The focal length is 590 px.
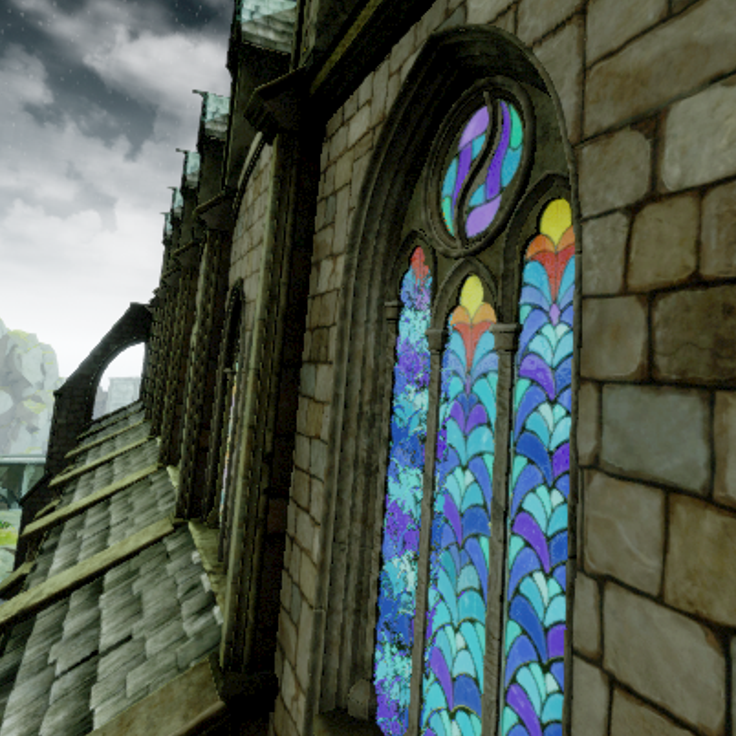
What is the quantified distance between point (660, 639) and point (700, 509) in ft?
1.62

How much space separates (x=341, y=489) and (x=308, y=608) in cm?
112

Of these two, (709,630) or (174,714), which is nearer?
(709,630)

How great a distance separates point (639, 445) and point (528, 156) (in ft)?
6.72

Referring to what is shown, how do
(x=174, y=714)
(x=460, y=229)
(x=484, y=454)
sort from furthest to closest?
(x=484, y=454) > (x=174, y=714) > (x=460, y=229)

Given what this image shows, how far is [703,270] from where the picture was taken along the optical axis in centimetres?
196

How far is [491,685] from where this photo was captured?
3717 mm

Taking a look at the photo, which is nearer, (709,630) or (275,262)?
(709,630)

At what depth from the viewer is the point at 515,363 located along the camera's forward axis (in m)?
3.70

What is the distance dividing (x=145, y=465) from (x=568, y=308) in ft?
53.0

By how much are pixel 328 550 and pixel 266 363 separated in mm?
2069

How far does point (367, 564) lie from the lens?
5440mm

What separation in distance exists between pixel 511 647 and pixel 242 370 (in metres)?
24.9

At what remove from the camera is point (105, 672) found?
789cm

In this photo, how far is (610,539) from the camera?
2360 millimetres

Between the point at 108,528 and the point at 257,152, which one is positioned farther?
the point at 108,528

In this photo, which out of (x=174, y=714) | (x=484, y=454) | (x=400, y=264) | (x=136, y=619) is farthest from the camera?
(x=484, y=454)

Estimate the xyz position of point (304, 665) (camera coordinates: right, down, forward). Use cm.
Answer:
(-54, 259, 567)

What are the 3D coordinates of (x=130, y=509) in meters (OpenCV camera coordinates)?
(-5.52, 3.20, 14.64)

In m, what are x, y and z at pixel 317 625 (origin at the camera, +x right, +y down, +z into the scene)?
(-0.42, 2.19, 5.51)

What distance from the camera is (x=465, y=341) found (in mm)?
6128

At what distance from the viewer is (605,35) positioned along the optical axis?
243 cm

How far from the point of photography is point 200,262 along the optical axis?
1757cm
